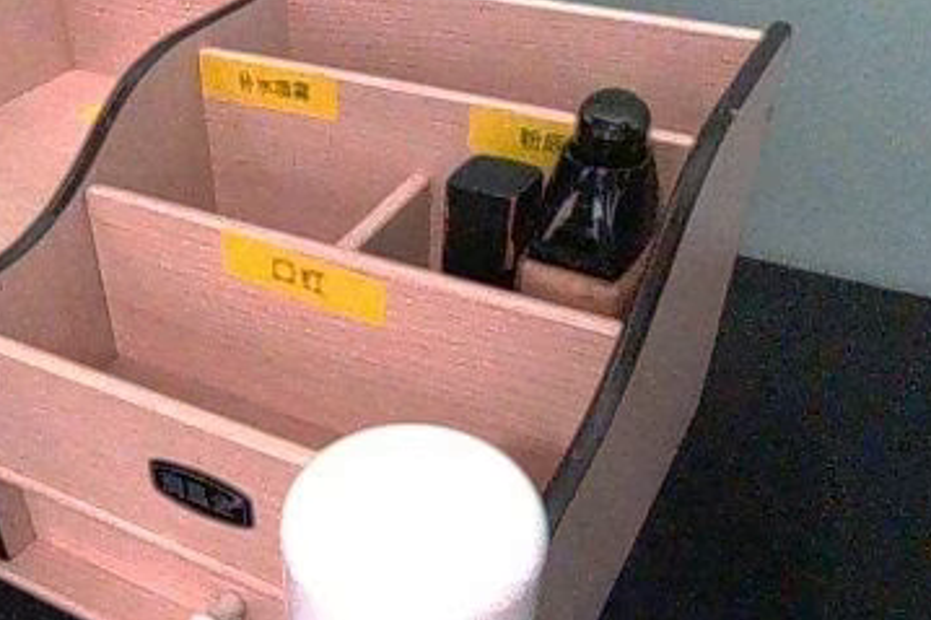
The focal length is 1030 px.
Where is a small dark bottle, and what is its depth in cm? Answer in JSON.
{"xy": [595, 221], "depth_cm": 24.0}
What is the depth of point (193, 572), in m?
0.280
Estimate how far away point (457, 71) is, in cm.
33.8
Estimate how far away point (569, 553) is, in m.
0.218
